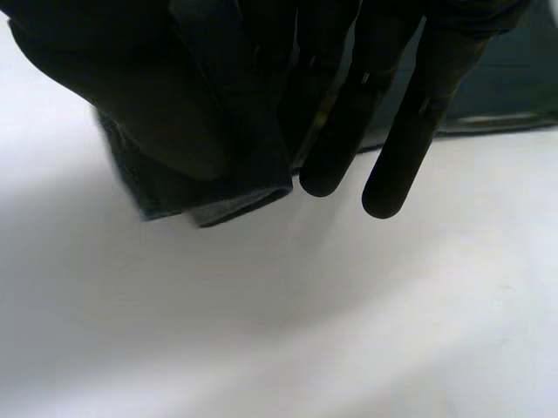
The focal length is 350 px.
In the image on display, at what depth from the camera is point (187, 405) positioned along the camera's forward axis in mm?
163

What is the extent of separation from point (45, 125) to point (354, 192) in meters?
0.169

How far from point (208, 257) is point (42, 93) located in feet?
0.404

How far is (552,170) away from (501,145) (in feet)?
0.161

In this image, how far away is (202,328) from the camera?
6.71 inches

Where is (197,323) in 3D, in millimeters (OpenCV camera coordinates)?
(-39, 58, 170)

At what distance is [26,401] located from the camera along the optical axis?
0.502ft

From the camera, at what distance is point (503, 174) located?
0.238 metres

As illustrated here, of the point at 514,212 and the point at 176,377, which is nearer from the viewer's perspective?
the point at 176,377

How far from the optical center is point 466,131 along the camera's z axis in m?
0.237

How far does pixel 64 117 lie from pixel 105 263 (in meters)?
0.081

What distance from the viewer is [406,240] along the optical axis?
20.3cm

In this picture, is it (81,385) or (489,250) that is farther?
(489,250)

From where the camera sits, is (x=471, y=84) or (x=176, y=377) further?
(x=471, y=84)

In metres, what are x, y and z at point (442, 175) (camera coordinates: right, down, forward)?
(0.108, -0.020, 0.221)

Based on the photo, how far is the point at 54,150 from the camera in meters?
0.174

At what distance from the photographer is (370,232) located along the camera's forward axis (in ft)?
0.648
